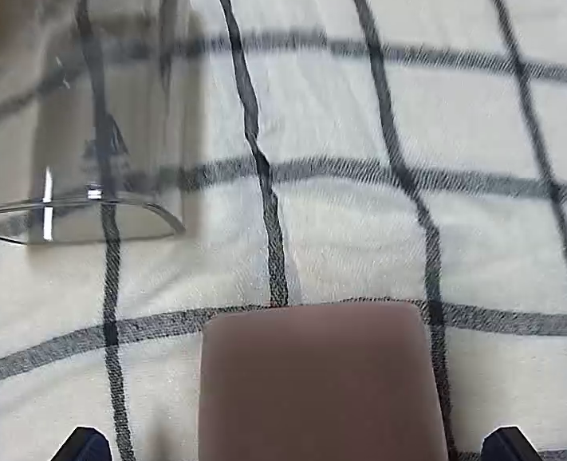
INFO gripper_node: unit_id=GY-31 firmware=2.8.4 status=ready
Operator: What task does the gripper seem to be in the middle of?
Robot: The gripper seems to be reaching down towards an object between its fingers, probably to pick it up.
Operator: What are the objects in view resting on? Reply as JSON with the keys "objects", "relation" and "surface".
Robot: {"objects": ["see-through container", "flat block-like object"], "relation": "on", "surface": "checked cloth"}
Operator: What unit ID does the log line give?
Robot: GY-31
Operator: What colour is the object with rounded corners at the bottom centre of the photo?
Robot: It is a dull pinkish brown.
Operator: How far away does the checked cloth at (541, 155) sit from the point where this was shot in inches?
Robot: 6.7 inches.
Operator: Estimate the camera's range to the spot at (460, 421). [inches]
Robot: 6.1 inches.
